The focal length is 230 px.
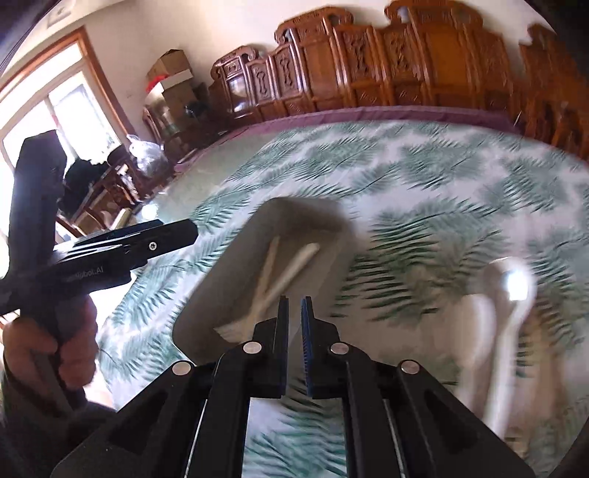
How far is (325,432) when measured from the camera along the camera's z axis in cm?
13.4

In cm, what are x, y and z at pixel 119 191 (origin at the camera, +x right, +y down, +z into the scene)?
(-93.1, -30.3, 92.5)

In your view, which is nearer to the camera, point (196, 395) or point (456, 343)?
point (196, 395)

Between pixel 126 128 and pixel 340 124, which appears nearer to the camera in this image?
pixel 340 124

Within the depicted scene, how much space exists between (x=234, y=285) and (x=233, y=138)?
137.1 centimetres

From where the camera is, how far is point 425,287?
190 millimetres

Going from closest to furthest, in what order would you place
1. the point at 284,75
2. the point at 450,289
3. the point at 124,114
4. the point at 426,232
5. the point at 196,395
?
the point at 196,395 → the point at 450,289 → the point at 426,232 → the point at 284,75 → the point at 124,114

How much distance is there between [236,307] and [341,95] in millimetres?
1249

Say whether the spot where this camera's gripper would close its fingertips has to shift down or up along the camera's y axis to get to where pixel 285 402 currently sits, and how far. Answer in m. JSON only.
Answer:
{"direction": "down", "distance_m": 0.096}

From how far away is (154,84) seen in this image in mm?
1277

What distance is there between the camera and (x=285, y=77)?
3.718 ft

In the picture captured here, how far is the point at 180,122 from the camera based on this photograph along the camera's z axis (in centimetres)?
146.6

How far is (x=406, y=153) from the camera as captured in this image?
35.7 cm

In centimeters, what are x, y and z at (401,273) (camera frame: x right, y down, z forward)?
(10.9, 2.6, 21.1)

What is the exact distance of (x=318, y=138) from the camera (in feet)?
1.730

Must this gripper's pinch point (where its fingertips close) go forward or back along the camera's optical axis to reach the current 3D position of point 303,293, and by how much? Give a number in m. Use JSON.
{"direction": "forward", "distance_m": 0.105}

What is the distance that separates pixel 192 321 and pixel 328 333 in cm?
17.3

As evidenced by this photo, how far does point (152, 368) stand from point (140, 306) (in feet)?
0.446

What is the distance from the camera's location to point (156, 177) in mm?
1494

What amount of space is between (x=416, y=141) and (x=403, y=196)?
7.77 inches

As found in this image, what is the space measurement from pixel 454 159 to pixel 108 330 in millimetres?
710

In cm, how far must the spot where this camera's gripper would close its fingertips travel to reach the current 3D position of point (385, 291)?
11.6

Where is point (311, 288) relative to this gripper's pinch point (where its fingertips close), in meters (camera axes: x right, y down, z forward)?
(0.019, 0.006, 0.105)

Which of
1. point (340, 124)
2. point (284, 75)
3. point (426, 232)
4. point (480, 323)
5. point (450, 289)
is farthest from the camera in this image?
point (284, 75)

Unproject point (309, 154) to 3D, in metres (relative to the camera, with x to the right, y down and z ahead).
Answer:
(0.035, -0.209, 0.473)

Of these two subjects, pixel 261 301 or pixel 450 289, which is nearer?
pixel 450 289

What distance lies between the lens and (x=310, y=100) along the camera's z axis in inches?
45.27
